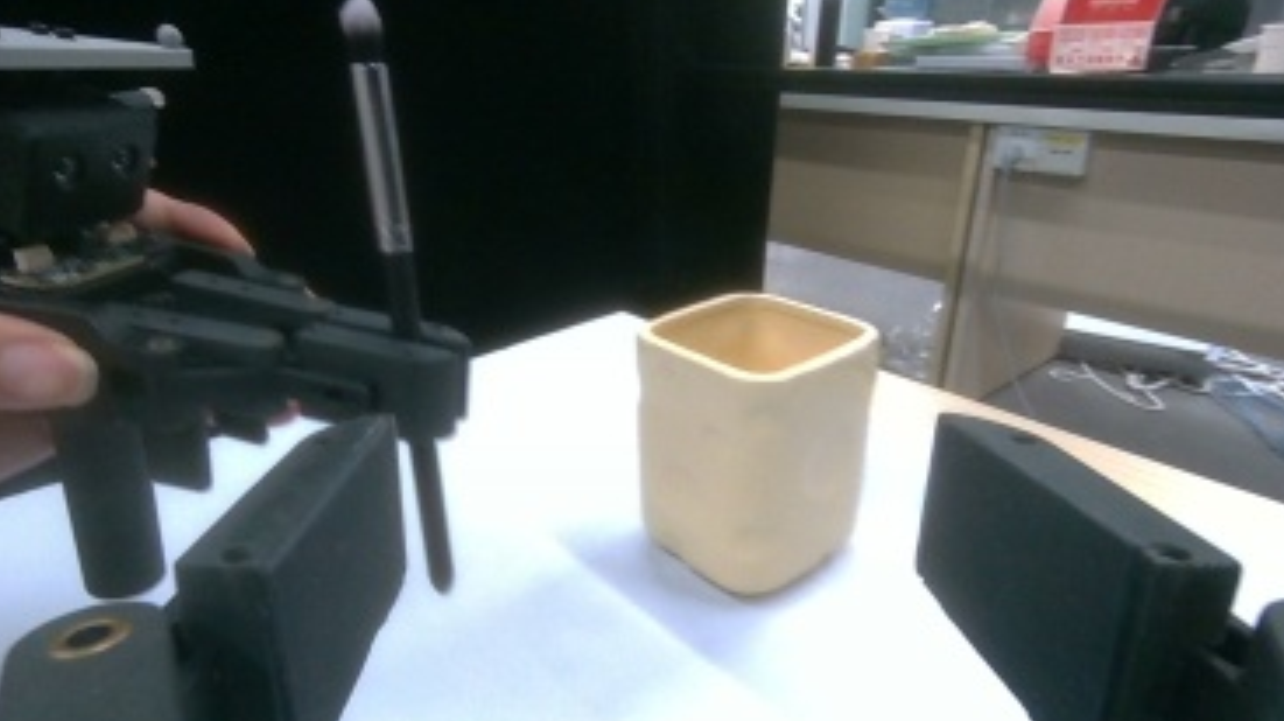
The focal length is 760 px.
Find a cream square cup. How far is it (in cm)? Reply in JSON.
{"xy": [757, 505], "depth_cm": 31.0}
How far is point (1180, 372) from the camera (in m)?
2.01
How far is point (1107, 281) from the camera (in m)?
1.47
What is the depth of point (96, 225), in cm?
20.1
